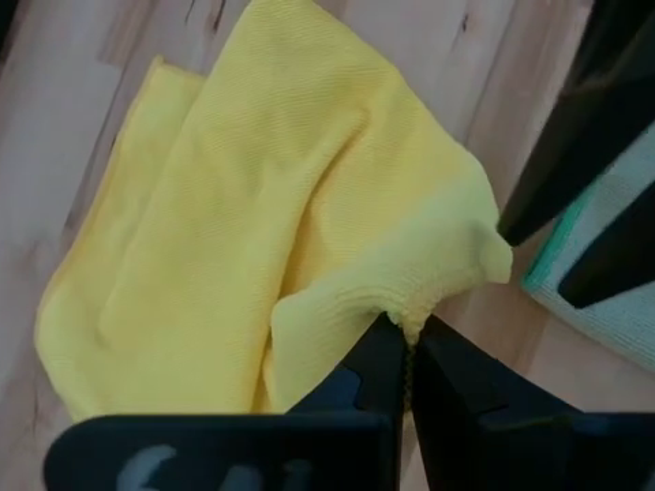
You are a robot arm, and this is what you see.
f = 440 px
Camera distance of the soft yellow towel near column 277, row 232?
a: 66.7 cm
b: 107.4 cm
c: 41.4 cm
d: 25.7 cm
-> d
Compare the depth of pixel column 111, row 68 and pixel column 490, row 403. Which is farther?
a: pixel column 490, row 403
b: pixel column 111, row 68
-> b
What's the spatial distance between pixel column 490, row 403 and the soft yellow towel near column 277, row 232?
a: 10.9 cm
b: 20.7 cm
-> b
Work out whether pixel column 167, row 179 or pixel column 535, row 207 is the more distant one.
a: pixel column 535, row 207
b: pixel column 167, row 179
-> b
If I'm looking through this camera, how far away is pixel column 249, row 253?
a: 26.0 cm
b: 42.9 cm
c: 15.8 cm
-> a
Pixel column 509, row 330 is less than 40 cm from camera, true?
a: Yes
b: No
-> a
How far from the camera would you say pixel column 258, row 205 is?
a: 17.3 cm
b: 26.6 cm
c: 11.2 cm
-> b
